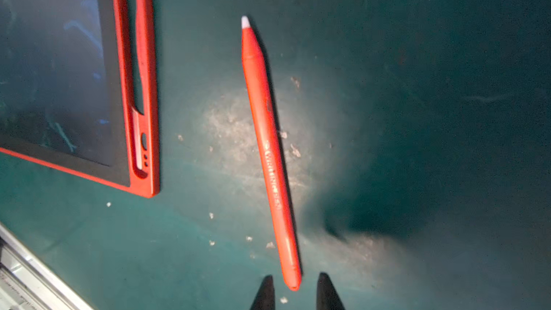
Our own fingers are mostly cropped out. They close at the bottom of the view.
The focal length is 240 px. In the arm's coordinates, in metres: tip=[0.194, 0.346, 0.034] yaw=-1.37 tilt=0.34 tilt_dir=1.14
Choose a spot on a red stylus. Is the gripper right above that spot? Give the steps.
Red stylus: pixel (252, 56)
Going straight down, the gripper lands at: (305, 253)
Gap right in the image ≈ -0.021 m
Gap up in the image ≈ 0.083 m
Image right, in the arm's axes = (cos(yaw), sin(yaw)) = (cos(-1.37), sin(-1.37)) = (0.199, -0.980)
Image up, in the arm's axes = (-sin(yaw), cos(yaw)) = (0.980, 0.199)
Move = gap right × image right + gap up × image up = -0.021 × (0.199, -0.980) + 0.083 × (0.980, 0.199) = (0.077, 0.037) m
Target = tip + move = (0.194, 0.346) + (0.077, 0.037) = (0.271, 0.383) m
Distance to move = √(0.077² + 0.037²) = 0.085 m
Lined up (within 0.02 m)? 0.085 ≥ 0.02, so no
